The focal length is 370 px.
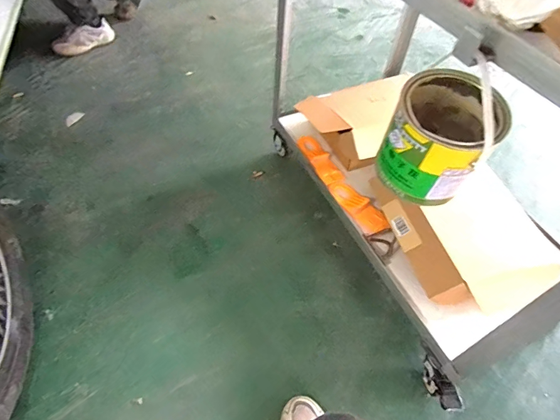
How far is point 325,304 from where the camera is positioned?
974 millimetres

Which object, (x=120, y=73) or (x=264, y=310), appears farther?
(x=120, y=73)

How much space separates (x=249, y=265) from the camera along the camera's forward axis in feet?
3.39

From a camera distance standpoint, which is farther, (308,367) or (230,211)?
(230,211)

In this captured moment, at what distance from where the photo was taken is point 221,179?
48.15 inches

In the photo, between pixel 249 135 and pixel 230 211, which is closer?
pixel 230 211

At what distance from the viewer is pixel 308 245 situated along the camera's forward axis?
107.3 cm

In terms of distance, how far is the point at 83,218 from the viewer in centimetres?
112.2

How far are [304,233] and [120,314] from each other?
535 mm

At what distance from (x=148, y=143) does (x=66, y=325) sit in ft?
2.14

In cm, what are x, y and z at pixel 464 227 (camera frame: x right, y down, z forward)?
(47.2, 4.4, 93.8)

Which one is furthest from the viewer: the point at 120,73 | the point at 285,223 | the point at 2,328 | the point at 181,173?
the point at 120,73

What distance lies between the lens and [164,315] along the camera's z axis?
0.95 meters

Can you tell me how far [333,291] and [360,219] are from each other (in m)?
0.21

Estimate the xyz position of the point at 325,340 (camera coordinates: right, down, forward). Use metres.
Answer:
(0.114, 0.325, 0.921)

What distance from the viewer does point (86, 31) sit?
5.279 feet

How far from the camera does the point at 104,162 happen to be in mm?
1272

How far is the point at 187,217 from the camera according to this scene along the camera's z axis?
1128mm

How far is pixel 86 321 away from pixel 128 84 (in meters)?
0.99

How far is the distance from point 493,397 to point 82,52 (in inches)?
75.38

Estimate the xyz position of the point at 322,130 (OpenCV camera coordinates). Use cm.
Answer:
(11.6, -21.5, 100.6)

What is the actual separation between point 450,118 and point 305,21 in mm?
1509

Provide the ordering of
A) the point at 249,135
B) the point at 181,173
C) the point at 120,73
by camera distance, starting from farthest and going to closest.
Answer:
the point at 120,73, the point at 249,135, the point at 181,173
